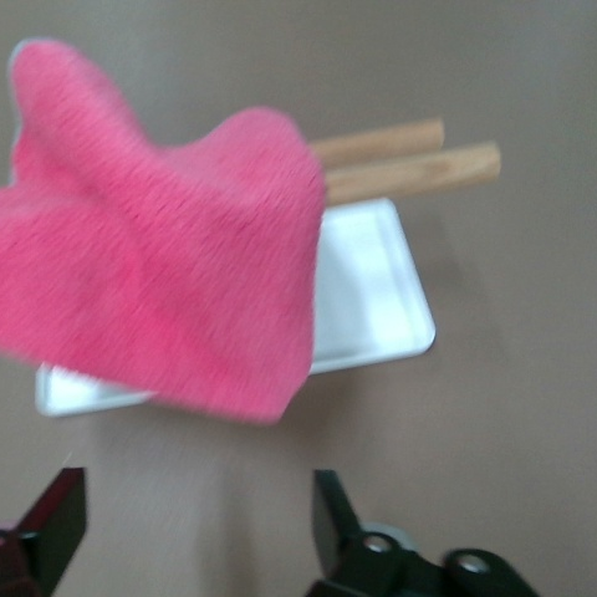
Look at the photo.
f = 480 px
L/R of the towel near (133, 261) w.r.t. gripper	left
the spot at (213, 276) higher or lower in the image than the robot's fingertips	higher
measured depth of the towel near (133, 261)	17cm
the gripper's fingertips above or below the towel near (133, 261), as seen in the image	below
